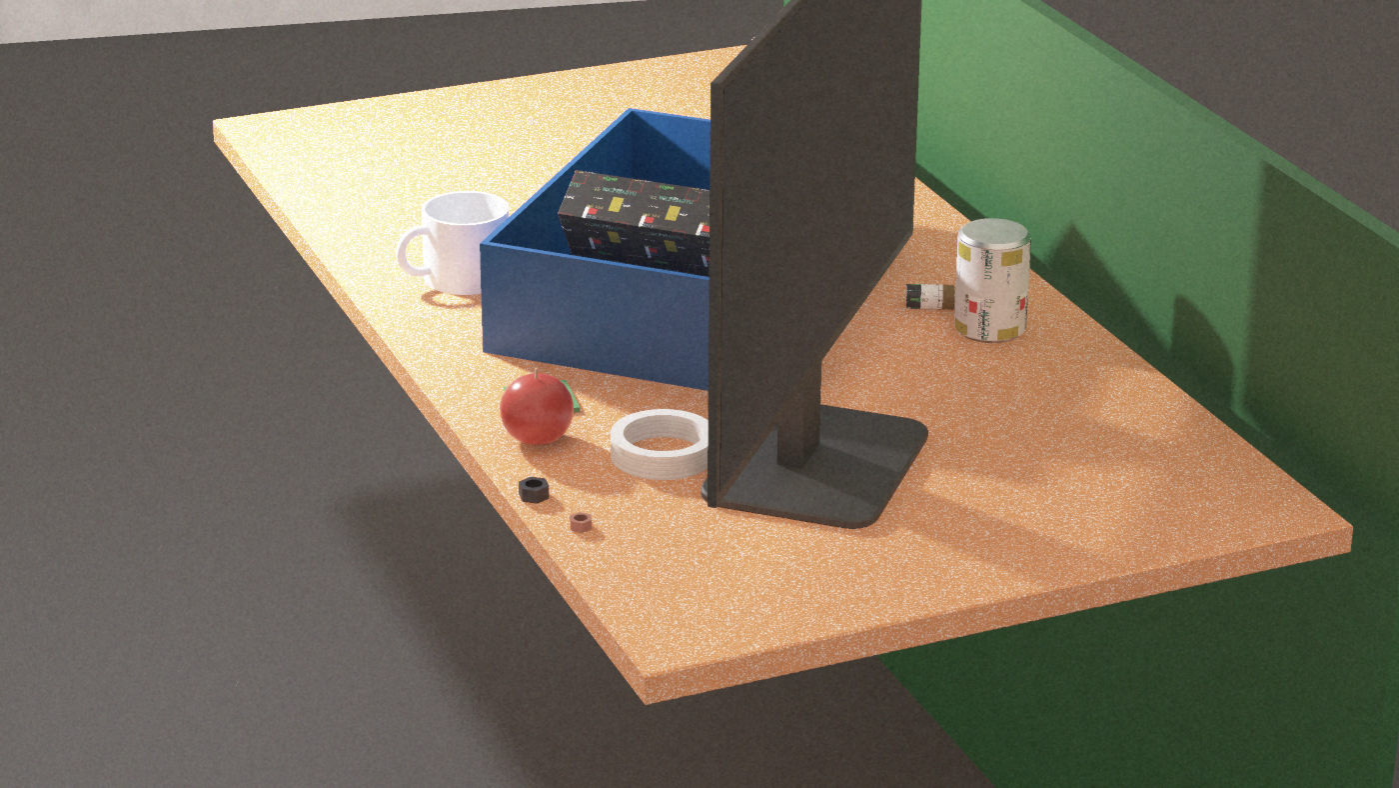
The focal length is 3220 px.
Straight-line distance, the mug near (454, 239) to the nut near (581, 522): 1.8 ft.
The distance between the lens and the mug near (454, 239) is 11.0 ft.
The distance between the camera and the nut near (581, 522) comes out to 9.6 ft.
The point at (503, 418) is at a depth of 10.0 ft.
The point at (944, 191) has a depth from the camera of 12.2 ft.
The photo places the point at (1008, 278) at a depth of 10.7 ft.
